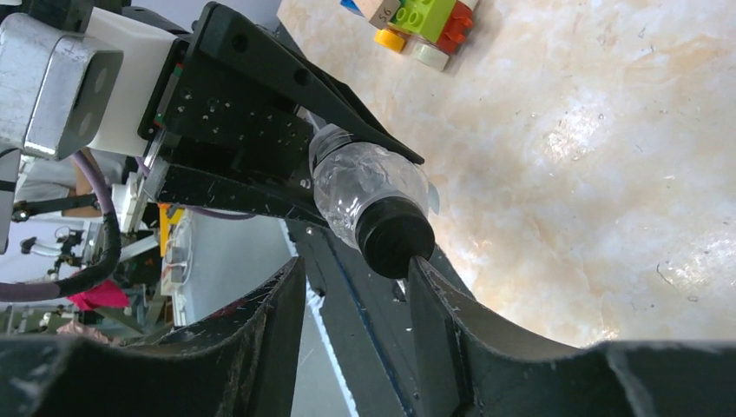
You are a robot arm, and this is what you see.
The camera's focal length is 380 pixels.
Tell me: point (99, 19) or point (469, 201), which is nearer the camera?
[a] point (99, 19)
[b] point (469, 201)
a
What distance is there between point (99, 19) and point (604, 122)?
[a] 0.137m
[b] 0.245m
b
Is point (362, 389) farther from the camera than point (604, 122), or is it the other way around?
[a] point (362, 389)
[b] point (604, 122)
a
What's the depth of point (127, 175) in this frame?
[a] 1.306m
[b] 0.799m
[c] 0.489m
a
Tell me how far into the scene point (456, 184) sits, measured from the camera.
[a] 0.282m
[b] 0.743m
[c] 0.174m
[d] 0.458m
a
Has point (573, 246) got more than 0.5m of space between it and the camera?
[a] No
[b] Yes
a
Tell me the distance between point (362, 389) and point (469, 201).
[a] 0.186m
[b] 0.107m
a
